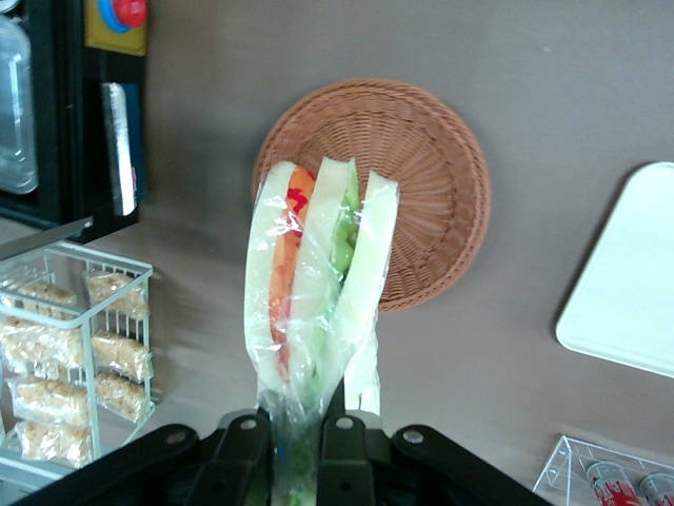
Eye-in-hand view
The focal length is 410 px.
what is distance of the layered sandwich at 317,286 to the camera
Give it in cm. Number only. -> 13.4
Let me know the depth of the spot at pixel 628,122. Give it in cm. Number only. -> 46.4
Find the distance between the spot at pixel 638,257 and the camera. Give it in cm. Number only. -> 51.4
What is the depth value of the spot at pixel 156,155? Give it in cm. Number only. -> 59.4
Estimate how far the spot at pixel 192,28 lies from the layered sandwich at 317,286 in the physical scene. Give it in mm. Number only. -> 520
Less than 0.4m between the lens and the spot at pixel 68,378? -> no
